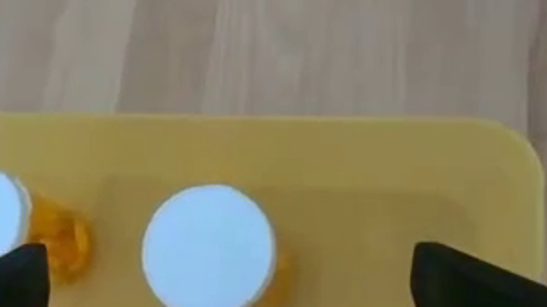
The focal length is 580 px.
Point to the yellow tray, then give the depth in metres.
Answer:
(393,203), 0.251 metres

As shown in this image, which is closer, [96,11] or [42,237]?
[42,237]

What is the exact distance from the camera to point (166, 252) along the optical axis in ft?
0.630

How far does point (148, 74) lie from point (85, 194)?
0.069 meters

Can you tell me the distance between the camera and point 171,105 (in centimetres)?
28.6

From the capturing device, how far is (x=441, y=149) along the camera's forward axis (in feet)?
0.628

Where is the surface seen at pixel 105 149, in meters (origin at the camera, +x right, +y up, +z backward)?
(-0.085, 0.002, -0.285)

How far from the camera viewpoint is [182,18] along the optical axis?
300mm

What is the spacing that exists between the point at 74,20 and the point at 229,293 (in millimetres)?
202

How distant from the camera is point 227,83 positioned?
284 mm

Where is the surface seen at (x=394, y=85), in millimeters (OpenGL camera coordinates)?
(52, 30, -267)

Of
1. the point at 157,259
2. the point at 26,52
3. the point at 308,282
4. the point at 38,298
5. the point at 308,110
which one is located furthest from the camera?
the point at 26,52

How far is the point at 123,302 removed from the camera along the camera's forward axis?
25.8 cm

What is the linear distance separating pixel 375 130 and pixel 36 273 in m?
0.127

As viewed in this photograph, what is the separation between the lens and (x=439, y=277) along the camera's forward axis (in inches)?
4.01

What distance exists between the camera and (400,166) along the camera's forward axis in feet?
0.839

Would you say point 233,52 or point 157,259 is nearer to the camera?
point 157,259

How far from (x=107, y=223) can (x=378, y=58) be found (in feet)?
0.483
